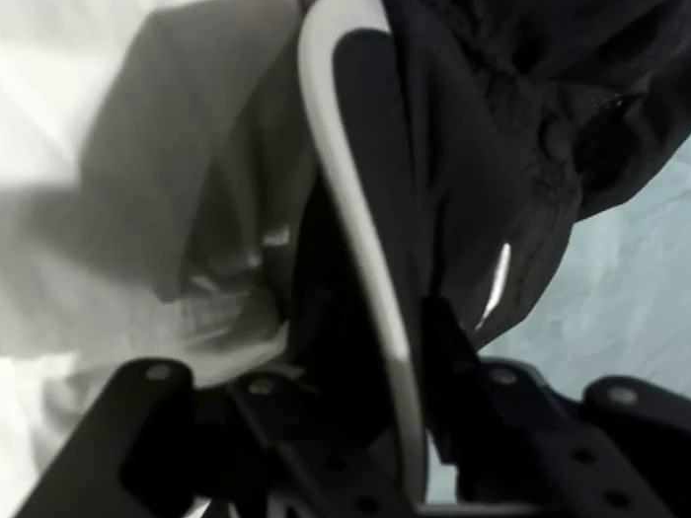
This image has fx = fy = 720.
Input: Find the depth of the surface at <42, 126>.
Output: 14.0 centimetres
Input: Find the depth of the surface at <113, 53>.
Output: 14.2 centimetres
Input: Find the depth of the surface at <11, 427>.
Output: 18.0 centimetres
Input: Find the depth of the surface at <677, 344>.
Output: 68.7 centimetres
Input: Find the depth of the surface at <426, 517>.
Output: 8.9 centimetres
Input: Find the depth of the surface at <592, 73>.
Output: 20.8 centimetres
